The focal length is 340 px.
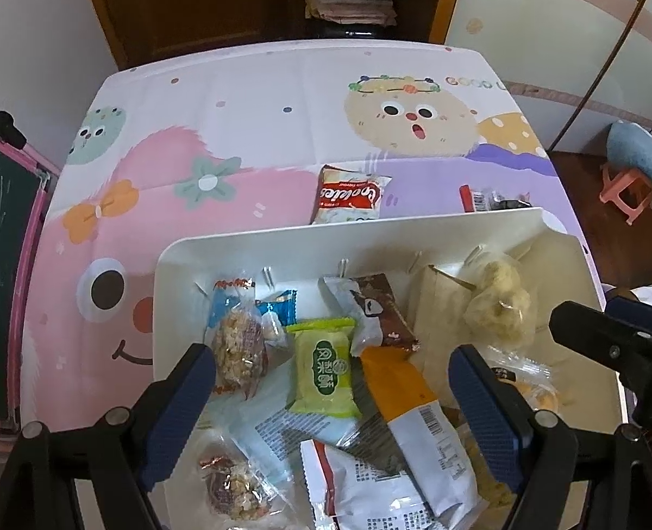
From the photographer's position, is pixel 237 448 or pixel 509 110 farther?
pixel 509 110

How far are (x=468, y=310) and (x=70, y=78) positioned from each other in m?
1.455

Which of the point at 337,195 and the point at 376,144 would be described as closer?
the point at 337,195

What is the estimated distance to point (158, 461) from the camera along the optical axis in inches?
2.61

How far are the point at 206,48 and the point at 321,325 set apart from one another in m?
1.577

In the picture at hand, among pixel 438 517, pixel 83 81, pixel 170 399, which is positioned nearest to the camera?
pixel 170 399

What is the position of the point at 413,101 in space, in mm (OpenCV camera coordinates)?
(114, -212, 389)

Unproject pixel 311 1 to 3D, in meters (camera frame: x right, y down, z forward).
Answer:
(-0.055, -0.942, 0.923)

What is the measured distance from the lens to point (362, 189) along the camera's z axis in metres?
0.303

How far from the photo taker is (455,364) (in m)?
0.106

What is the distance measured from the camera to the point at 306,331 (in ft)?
0.766

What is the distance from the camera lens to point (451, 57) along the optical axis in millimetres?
446

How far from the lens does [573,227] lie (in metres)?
0.321

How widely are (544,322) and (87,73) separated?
1.622m

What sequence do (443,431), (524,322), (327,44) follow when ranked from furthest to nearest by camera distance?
(327,44), (524,322), (443,431)

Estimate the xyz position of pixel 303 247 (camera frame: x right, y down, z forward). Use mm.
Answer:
(-16, -12, 233)

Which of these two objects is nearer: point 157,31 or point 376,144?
point 376,144

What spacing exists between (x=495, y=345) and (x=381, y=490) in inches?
5.60

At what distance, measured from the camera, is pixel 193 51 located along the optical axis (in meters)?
1.259

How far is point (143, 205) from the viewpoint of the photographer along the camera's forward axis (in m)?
0.318

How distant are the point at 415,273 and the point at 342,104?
235 mm

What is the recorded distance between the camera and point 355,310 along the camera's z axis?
9.42 inches

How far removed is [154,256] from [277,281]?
13.0 centimetres
